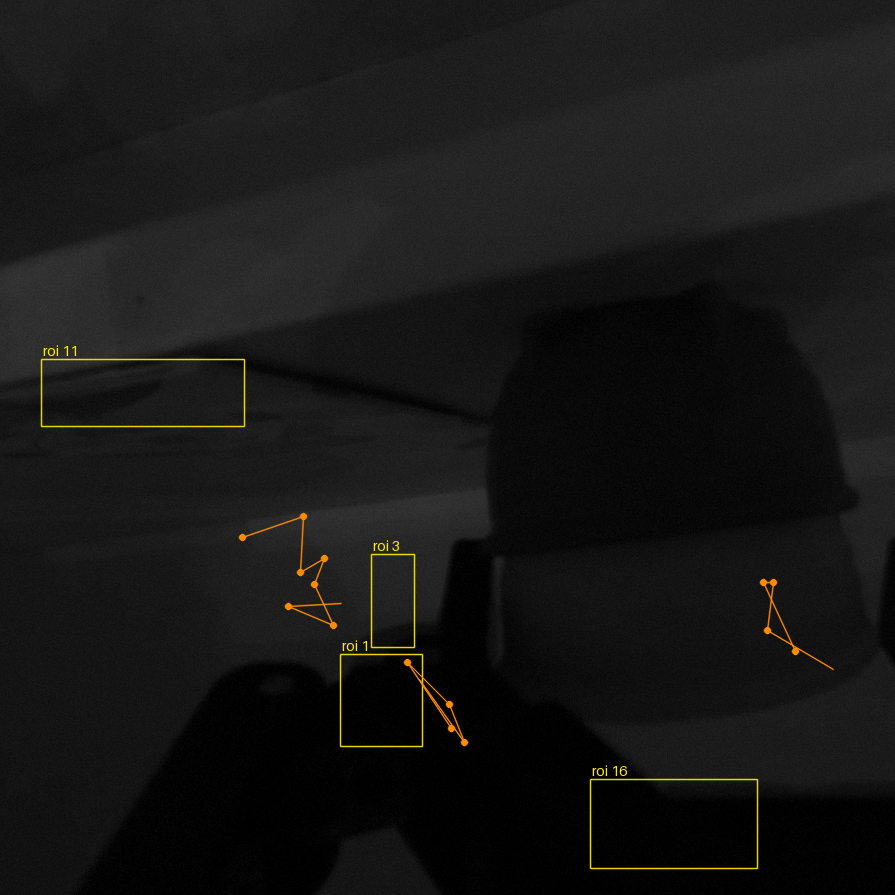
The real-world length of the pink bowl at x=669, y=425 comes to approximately 5.3 centimeters.
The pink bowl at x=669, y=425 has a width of 3.6 centimeters.
